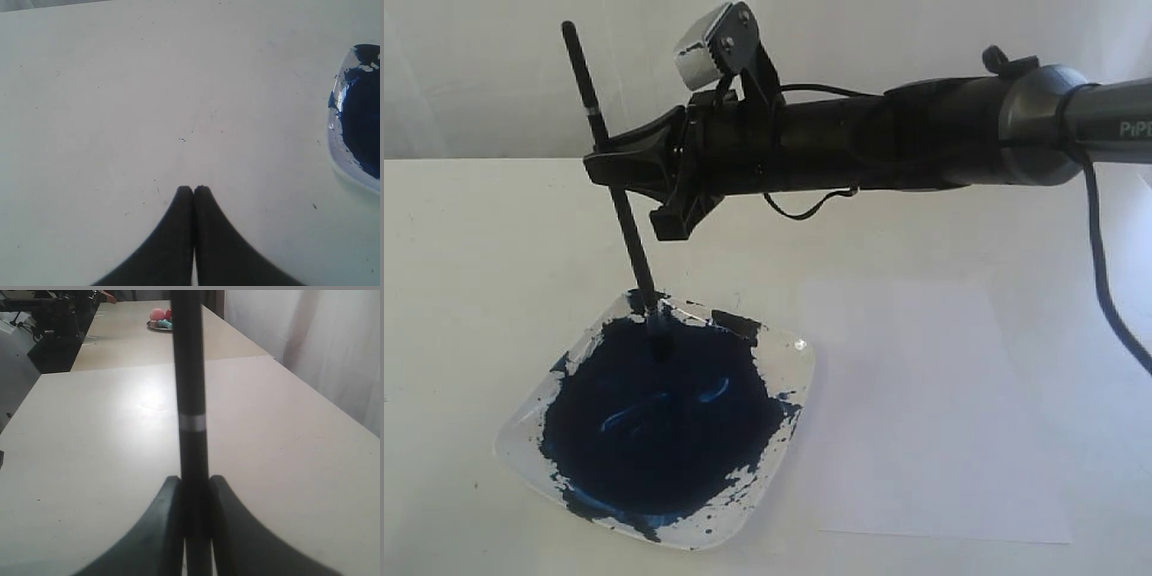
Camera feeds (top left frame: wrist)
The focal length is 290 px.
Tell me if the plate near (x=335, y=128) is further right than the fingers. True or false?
True
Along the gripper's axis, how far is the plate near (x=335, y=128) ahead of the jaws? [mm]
To be level with the plate near (x=335, y=128), the gripper must still advance 184 millimeters.
